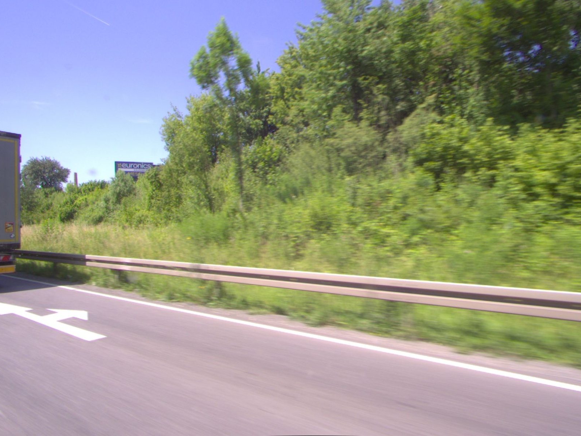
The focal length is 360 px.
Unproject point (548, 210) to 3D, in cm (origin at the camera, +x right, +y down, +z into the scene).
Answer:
(687, -19, 909)

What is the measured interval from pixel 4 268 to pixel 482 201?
13.7 metres

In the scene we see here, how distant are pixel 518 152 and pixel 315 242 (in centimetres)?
791

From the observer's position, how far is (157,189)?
35915 millimetres

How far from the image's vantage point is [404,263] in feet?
26.0

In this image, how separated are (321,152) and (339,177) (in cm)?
197

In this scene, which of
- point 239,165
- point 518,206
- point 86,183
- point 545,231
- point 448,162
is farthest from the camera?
point 86,183

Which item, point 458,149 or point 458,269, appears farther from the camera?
point 458,149

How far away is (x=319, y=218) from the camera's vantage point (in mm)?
11802

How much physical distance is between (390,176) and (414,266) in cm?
726

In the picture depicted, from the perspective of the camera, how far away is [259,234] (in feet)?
43.3

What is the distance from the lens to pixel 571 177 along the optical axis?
9148 mm

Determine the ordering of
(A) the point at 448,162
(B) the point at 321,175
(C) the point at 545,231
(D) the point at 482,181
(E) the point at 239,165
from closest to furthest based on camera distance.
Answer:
(C) the point at 545,231
(D) the point at 482,181
(A) the point at 448,162
(E) the point at 239,165
(B) the point at 321,175

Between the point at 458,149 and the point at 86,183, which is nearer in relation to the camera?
the point at 458,149

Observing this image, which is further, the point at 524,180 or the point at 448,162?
the point at 448,162

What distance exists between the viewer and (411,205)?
1154 centimetres

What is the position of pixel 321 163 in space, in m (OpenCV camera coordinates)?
(1.77, -2.92, 19.93)

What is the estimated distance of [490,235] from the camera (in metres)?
8.06

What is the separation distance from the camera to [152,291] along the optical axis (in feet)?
27.2

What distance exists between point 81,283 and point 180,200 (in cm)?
2041

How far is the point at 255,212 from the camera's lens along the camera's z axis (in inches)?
547

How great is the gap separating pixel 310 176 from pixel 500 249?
37.2 ft

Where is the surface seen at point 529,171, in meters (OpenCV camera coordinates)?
(7.13, -1.33, 10.21)
